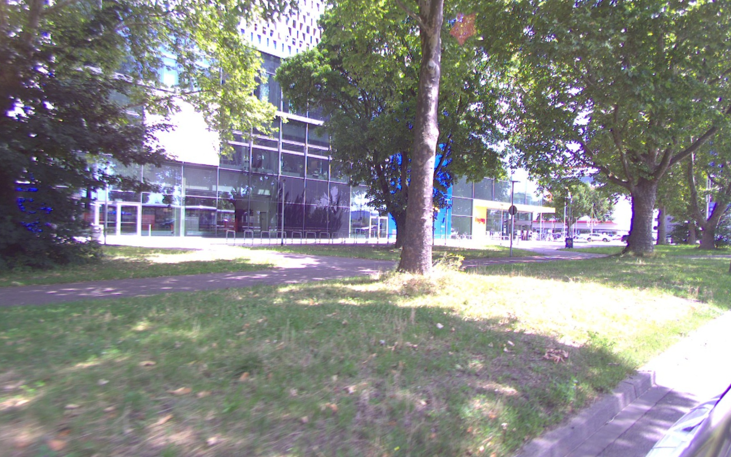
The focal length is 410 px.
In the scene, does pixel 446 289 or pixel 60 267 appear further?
pixel 60 267

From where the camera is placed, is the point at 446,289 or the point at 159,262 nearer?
the point at 446,289

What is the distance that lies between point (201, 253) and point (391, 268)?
1263 centimetres

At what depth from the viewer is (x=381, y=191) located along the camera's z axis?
29706 mm

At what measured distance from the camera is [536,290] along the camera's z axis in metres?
8.65

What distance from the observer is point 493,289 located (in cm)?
823

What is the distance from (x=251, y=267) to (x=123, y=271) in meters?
4.07

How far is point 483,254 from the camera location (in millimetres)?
25160

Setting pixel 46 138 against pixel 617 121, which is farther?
pixel 617 121

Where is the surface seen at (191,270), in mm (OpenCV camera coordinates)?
(-5635, 1305, 13084)

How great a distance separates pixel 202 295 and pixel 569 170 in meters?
30.1

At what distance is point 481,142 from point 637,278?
937 inches

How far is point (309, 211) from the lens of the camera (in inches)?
1453

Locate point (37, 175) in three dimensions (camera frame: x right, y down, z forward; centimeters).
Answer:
(-940, -147, 1144)

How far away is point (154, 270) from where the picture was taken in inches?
514

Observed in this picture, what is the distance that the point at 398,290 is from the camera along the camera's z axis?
7936 mm

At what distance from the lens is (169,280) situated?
1070 centimetres

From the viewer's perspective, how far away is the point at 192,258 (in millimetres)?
16506

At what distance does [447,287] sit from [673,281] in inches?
260

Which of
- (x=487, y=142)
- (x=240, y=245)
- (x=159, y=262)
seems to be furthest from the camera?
(x=487, y=142)

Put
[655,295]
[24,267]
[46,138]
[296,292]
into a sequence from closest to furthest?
[296,292] → [655,295] → [46,138] → [24,267]

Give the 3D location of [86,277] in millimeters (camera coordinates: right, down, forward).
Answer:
(-7616, 1280, 10952)

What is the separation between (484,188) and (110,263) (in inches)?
2763
